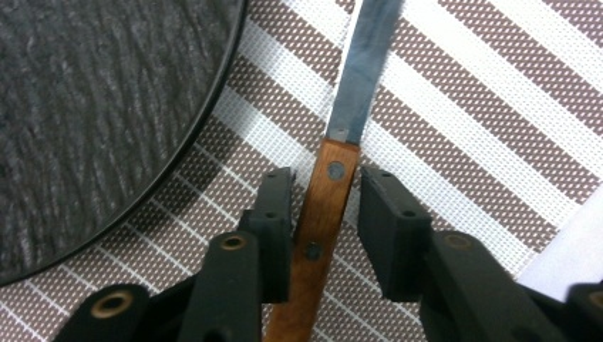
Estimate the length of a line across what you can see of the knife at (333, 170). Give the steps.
Physical size ≈ 1.1 cm
Endpoints: (315, 165), (352, 176)
Apparent size = √((352 − 315)² + (176 − 165)²) = 39 px
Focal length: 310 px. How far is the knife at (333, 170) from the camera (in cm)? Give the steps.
Depth = focal length × physical size ÷ apparent size = 310 × 1.1 ÷ 39 = 8.7 cm
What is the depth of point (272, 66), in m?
0.111
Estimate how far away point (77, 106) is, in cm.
10.1
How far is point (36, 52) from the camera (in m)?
0.103
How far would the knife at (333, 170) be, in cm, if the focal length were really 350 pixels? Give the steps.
Depth = focal length × physical size ÷ apparent size = 350 × 1.1 ÷ 39 = 9.9 cm
